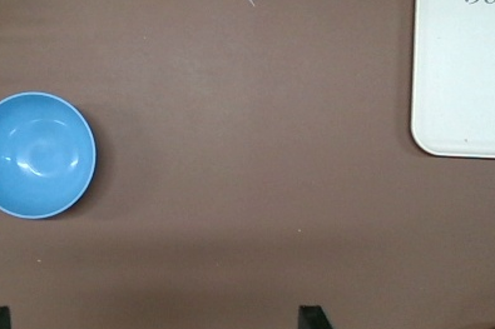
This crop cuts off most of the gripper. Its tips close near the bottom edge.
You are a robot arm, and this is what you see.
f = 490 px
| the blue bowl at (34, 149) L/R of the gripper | left |
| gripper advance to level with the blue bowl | 391 mm |
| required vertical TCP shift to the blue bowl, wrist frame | up: 9 mm |
